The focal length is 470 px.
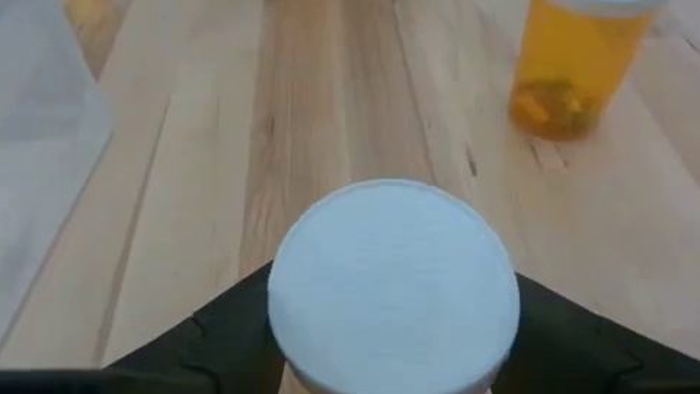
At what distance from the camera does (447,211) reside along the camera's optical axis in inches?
3.49

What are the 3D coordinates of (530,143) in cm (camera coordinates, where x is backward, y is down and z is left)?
(-20.0, -2.3, -7.5)

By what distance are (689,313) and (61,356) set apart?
20.4cm

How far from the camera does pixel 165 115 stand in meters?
0.227

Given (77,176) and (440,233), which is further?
(77,176)

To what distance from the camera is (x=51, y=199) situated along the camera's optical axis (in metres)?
0.183

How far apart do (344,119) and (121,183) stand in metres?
0.102

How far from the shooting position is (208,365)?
0.060 metres

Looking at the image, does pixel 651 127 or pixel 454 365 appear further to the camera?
pixel 651 127

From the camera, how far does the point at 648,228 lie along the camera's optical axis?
0.171m

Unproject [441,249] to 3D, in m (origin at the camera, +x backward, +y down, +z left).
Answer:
(-0.084, 0.009, -0.016)

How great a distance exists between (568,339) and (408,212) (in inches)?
1.32

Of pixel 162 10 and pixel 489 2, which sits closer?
pixel 489 2

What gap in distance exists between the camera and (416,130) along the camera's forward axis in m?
0.209

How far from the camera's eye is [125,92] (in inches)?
9.46

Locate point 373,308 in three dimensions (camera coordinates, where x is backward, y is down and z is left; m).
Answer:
(-0.077, 0.018, -0.004)

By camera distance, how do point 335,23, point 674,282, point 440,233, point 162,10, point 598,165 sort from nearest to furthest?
point 440,233, point 674,282, point 598,165, point 335,23, point 162,10

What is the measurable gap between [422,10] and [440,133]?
98mm

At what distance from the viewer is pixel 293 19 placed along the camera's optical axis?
0.272m

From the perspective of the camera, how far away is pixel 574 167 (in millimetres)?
191

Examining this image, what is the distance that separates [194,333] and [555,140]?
17.7cm

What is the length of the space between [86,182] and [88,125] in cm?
2.5

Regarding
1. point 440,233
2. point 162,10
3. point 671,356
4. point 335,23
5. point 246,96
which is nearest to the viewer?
point 671,356
